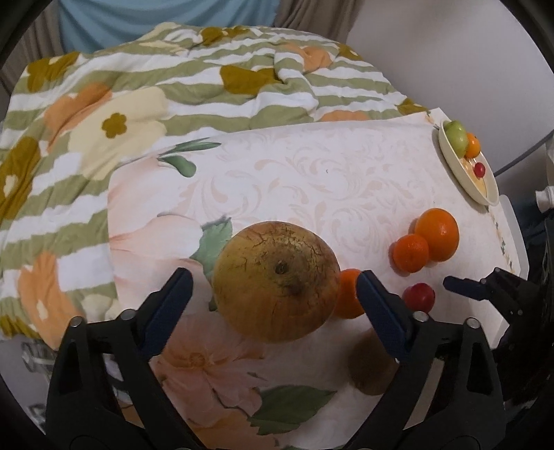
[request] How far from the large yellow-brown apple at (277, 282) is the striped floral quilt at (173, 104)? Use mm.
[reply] 516
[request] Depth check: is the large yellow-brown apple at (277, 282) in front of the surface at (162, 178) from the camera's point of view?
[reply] yes
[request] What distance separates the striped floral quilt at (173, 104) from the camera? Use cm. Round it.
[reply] 43
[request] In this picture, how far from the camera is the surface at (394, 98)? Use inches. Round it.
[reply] 26
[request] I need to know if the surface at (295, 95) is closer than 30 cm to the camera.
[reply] no
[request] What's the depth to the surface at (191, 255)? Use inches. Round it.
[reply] 6
